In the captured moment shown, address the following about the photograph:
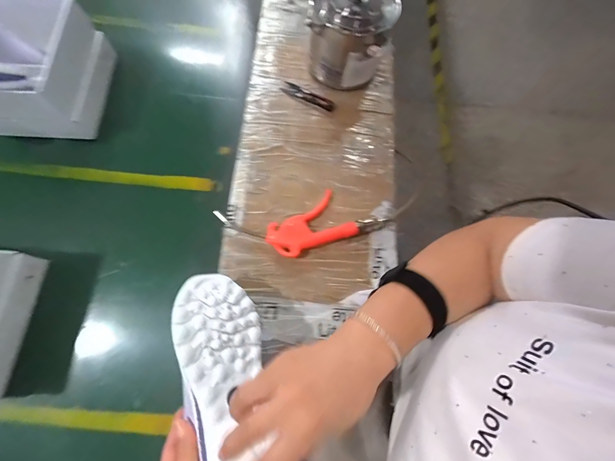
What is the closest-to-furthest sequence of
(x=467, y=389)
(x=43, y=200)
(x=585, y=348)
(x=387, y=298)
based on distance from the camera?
(x=585, y=348)
(x=467, y=389)
(x=387, y=298)
(x=43, y=200)

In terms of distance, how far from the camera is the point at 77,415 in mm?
379

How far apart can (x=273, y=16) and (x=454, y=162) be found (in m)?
1.114

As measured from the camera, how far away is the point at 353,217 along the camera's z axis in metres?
0.452

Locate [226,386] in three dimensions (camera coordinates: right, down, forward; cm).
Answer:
(-7.8, 15.1, 27.6)

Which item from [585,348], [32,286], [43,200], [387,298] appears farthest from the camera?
[43,200]

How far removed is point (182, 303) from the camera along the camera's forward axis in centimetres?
31.5

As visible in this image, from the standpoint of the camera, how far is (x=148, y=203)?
0.478 meters

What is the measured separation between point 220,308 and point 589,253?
0.331m

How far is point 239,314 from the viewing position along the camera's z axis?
1.084 feet

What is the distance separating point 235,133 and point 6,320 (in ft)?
1.444

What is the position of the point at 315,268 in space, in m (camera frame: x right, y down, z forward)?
(0.011, 0.058, 0.430)

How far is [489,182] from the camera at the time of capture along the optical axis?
1420mm

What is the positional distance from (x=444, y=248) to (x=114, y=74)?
635 millimetres

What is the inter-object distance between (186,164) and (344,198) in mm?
329

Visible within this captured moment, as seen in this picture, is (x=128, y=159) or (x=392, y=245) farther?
(x=128, y=159)

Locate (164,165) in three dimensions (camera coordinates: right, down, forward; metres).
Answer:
(-0.282, -0.128, 0.565)

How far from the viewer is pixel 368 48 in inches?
17.44

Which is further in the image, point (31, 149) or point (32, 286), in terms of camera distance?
point (31, 149)

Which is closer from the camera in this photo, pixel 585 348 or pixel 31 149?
pixel 585 348

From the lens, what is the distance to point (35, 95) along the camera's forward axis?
1.339 feet

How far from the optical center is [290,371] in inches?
8.84

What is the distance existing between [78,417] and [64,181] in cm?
35.6
